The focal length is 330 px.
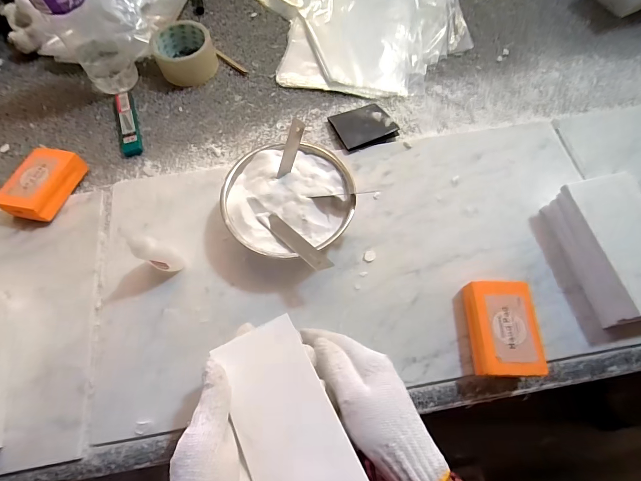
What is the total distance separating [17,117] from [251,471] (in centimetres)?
59.7

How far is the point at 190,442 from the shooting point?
0.756 feet

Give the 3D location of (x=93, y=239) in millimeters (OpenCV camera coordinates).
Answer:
(-279, -1, 406)

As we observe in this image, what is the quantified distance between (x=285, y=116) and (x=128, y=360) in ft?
1.24

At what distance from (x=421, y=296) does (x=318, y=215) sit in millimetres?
149

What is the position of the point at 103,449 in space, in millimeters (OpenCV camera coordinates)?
(-215, 207, 326)

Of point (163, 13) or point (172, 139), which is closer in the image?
point (172, 139)

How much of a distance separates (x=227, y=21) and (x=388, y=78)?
30.7cm

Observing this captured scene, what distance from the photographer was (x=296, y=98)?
50.7cm

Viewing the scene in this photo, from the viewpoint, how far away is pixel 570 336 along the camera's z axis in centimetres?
35.8

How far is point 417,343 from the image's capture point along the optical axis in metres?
0.35

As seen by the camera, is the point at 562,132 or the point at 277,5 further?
the point at 277,5

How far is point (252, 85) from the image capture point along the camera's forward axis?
1.700ft

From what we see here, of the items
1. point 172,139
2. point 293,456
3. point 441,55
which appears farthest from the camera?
point 441,55

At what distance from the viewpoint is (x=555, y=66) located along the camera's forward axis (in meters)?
0.54

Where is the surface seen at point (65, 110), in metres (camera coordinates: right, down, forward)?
(-0.387, -0.198, 0.501)

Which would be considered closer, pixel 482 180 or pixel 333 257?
pixel 333 257

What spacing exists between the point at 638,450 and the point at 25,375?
5.126ft

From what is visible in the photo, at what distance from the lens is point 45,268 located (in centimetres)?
39.2

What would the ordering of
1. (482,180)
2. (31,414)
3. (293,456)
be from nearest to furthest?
(293,456), (31,414), (482,180)

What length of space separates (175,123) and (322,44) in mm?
273

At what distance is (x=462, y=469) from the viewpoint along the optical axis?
33.17 inches

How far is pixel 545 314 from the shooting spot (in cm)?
37.0
